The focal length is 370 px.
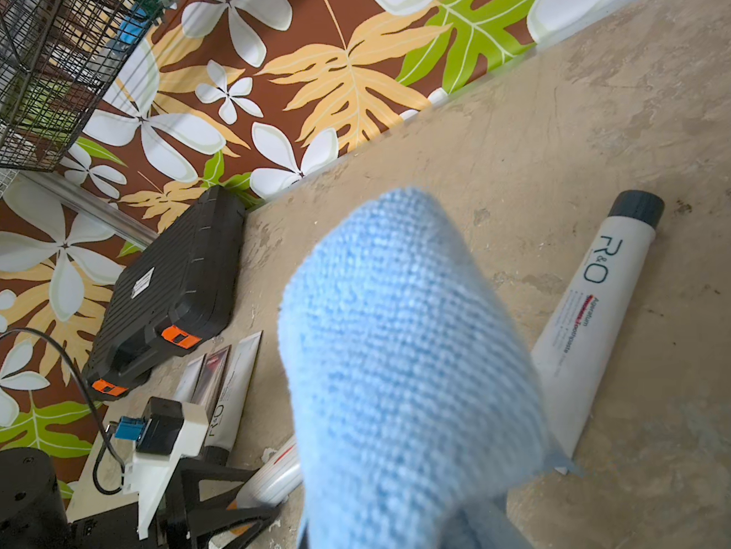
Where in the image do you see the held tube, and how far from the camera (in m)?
(274, 478), 0.340 m

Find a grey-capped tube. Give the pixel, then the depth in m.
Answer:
(590,321), 0.242 m

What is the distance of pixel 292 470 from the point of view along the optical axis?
33.6 centimetres

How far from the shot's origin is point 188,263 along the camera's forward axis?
0.562 meters

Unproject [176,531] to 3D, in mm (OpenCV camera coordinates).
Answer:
(-151, 192, 283)

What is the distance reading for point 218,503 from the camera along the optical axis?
347mm

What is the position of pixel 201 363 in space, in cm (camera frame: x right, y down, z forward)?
(-25.4, 12.8, 55.4)

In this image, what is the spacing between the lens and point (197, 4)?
17.66 inches

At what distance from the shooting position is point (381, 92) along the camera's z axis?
1.712 ft

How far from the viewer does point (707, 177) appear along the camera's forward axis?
26.2 cm

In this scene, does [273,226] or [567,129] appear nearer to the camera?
[567,129]

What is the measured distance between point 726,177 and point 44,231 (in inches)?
40.07

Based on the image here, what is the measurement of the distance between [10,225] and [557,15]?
96.1 centimetres

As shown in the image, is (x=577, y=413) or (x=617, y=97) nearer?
(x=577, y=413)

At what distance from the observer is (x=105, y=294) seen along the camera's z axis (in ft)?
2.626

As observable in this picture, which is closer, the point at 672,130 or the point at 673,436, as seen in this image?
the point at 673,436

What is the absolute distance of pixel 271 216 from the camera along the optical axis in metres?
0.632

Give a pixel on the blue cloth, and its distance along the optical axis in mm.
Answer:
[400, 367], 59 mm

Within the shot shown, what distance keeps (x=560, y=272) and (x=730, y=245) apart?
91mm

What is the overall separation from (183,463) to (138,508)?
0.148 ft
